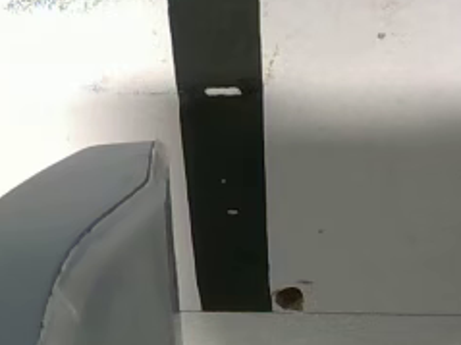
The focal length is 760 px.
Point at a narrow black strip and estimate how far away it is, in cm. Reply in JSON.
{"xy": [213, 45], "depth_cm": 17.0}
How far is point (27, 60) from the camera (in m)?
0.178
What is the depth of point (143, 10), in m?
0.167
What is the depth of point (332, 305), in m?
0.209
